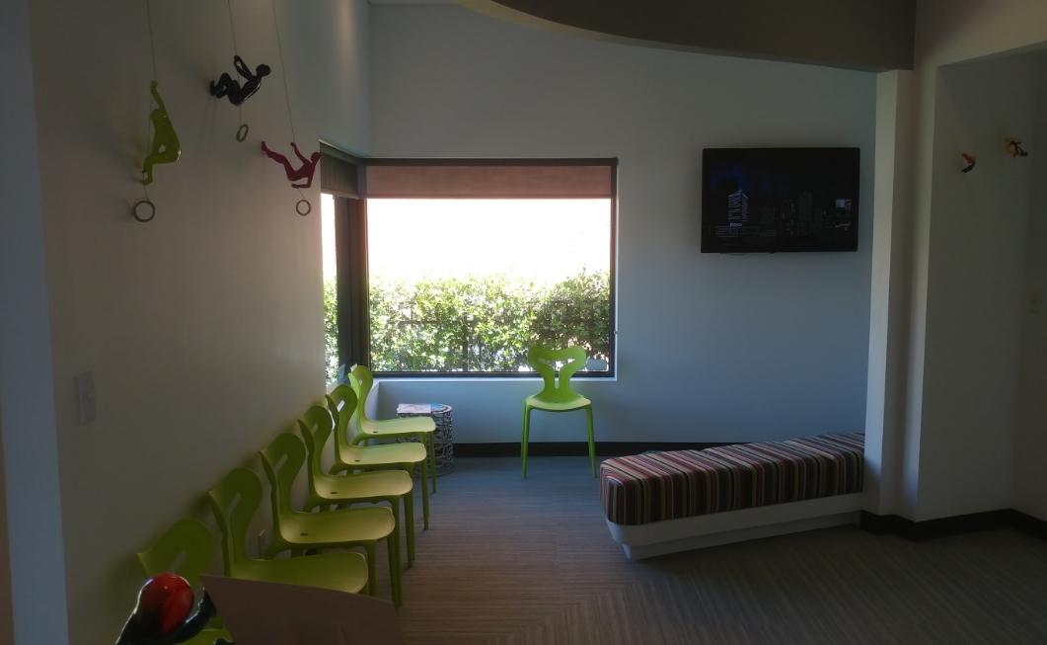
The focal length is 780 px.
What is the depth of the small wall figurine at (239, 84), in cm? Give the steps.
Endpoints: (265, 63), (229, 102)
Real span ≈ 19.7 cm
Apparent span = √((265 - 229)² + (102 - 63)²) = 53 px
Depth = focal length · real span / apparent span = 780 · 19.7 / 53 = 289.9 cm
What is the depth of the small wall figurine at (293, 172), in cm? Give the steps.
Endpoints: (262, 153), (321, 153)
Real span ≈ 26.6 cm
Apparent span = 321 - 262 = 59 px
Depth = focal length · real span / apparent span = 780 · 26.6 / 59 = 351.7 cm
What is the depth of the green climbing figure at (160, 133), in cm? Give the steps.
Endpoints: (156, 81), (146, 186)
Real span ≈ 30.8 cm
Apparent span = √((156 - 146)² + (186 - 81)²) = 105 px
Depth = focal length · real span / apparent span = 780 · 30.8 / 105 = 228.8 cm
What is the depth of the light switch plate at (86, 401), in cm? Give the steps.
Endpoints: (84, 371), (86, 424)
Real span ≈ 13.4 cm
Apparent span = √((86 - 84)² + (424 - 371)²) = 53 px
Depth = focal length · real span / apparent span = 780 · 13.4 / 53 = 197.2 cm
